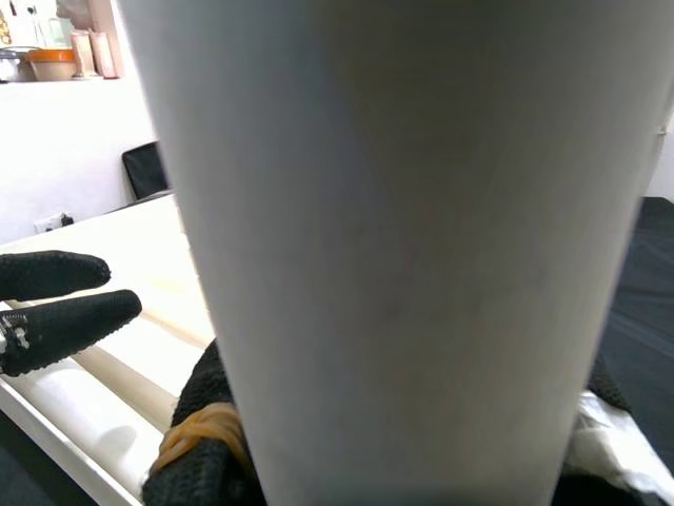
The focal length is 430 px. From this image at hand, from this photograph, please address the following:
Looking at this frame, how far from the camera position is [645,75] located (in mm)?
49

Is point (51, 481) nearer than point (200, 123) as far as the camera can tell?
No

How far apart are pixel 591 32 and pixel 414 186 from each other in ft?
0.078

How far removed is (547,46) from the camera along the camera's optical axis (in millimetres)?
44

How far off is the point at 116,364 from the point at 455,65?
1.020 ft

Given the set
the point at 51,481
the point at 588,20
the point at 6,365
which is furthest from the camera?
the point at 51,481

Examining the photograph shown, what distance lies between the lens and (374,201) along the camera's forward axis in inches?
1.94

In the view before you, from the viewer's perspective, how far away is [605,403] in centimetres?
6.9

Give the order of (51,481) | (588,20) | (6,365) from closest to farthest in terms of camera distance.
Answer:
(588,20) → (6,365) → (51,481)

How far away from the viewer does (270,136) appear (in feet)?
0.161

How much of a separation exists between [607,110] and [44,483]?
0.311 meters

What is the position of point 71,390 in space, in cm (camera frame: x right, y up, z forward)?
(-16.5, -8.5, 26.0)

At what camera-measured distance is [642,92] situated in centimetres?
5.0

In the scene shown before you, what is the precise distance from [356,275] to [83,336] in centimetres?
18.1

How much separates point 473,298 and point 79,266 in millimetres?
260

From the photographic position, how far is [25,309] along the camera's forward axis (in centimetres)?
18.2

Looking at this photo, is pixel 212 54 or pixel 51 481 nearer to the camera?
pixel 212 54

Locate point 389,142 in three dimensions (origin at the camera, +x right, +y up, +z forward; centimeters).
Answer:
(0.5, 1.2, 4.7)

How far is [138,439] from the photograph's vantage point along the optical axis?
231 millimetres

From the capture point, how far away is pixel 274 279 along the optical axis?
0.055 metres

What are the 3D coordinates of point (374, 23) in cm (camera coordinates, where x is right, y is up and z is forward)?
(0.3, 2.3, 4.3)

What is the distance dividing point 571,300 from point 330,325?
1.24 inches

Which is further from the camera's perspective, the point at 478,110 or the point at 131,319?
the point at 131,319
